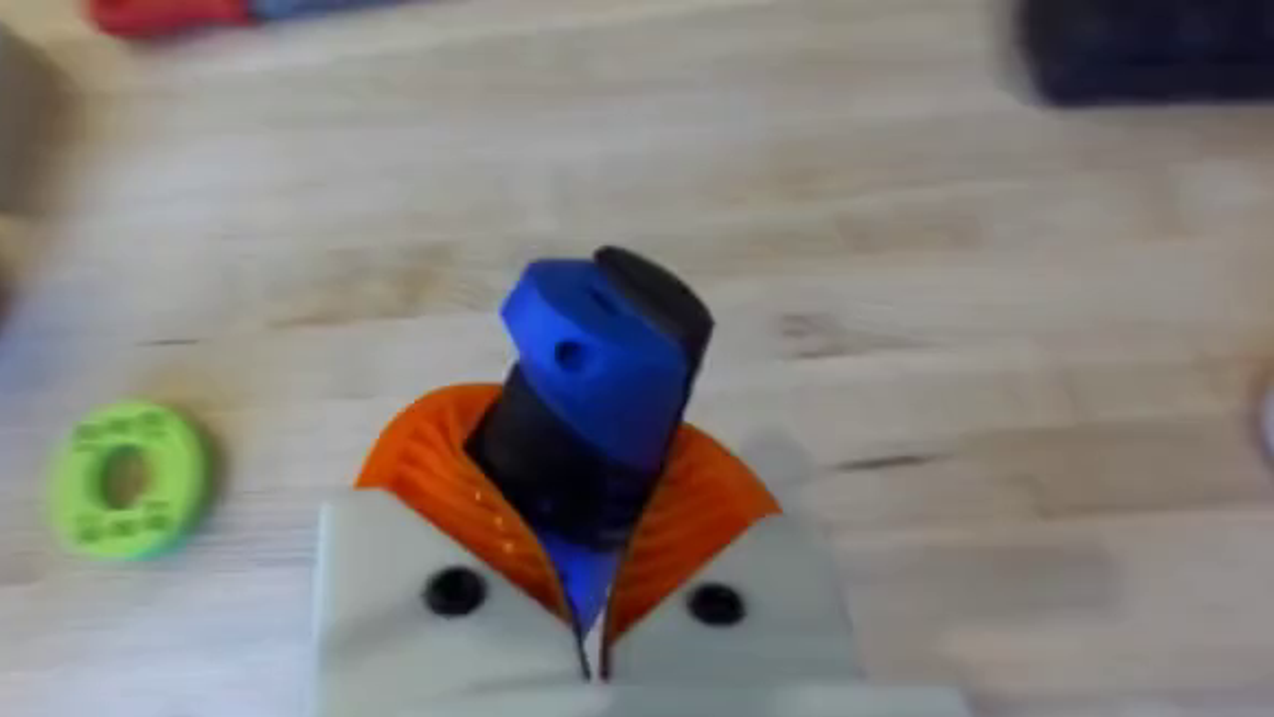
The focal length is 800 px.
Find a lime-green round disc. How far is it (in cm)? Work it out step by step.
Pixel: (106, 533)
Edge pixels: (51, 481), (207, 481)
Apparent span = 207 − 51 = 156 px
Actual span ≈ 8.8 cm
Depth = focal length × actual span / apparent span = 800 × 8.8 / 156 = 45.1 cm
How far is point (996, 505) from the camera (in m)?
0.401
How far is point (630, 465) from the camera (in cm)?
17.3
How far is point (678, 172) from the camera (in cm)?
47.2
